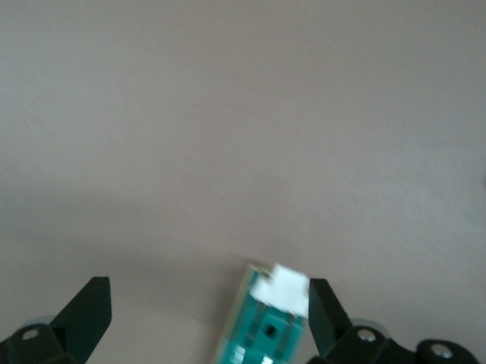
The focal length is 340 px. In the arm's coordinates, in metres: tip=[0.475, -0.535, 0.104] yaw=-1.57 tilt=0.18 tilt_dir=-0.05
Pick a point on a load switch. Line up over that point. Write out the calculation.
Load switch: at (271, 327)
Spot straight below the gripper: (217, 258)
Error right in the image: about 0.037 m
Error up in the image: about -0.040 m
Image right, in the arm's axes = (cos(yaw), sin(yaw)) = (cos(-1.57), sin(-1.57)) = (0.001, -1.000)
Image up, in the arm's axes = (-sin(yaw), cos(yaw)) = (1.000, 0.001)
Move = error right * image right + error up * image up = 0.037 * (0.001, -1.000) + (-0.040) * (1.000, 0.001) = (-0.040, -0.037) m
Target = tip + move = (0.475, -0.535) + (-0.040, -0.037) = (0.435, -0.572) m
Length of the move = sqrt((-0.040)^2 + (-0.037)^2) = 0.054 m
Lined up to begin with (within 0.02 m)? 0.054 >= 0.02, so no
